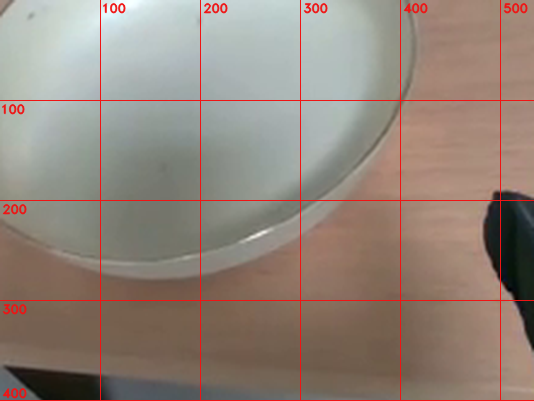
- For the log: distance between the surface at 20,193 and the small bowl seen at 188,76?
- approx. 2.9 inches
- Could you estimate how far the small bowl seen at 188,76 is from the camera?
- approx. 11.4 inches
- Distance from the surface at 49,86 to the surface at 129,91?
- approx. 1.2 inches
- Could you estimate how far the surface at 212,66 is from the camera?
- approx. 11.4 inches
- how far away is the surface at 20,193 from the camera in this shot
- approx. 10.2 inches
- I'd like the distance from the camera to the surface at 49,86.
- approx. 11.4 inches
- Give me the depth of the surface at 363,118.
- approx. 10.4 inches
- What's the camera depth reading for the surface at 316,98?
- approx. 10.8 inches
